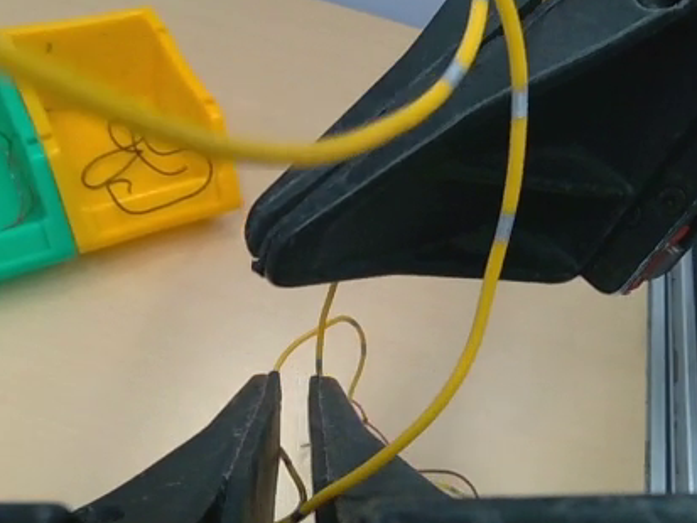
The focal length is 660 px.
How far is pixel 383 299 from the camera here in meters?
0.485

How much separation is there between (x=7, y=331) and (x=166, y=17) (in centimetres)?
37.2

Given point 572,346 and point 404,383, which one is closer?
point 404,383

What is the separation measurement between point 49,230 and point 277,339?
0.165 meters

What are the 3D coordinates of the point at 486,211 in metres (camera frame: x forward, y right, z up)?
(0.142, 0.029, 0.010)

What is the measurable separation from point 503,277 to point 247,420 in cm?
7.0

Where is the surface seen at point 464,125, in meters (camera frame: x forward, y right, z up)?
(0.116, 0.020, 0.023)

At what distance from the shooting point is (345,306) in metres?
0.475

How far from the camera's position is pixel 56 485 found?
1.185 feet

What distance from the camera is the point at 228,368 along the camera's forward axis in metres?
0.427

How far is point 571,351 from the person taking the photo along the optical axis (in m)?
0.484

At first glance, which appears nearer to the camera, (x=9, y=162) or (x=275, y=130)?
(x=9, y=162)

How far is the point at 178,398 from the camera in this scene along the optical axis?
40.8cm

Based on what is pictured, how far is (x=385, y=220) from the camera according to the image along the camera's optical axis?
124 millimetres

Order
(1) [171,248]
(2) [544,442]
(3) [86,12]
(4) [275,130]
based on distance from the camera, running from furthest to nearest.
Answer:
(3) [86,12] → (4) [275,130] → (1) [171,248] → (2) [544,442]

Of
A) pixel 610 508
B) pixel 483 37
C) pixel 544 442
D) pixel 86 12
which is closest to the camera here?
pixel 610 508

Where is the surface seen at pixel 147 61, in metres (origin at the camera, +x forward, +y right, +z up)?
(0.543, -0.164, 0.162)

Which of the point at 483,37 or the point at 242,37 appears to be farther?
the point at 242,37

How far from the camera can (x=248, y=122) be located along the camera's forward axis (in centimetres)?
58.0

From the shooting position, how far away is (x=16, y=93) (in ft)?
1.463

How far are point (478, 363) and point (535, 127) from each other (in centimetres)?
35.1
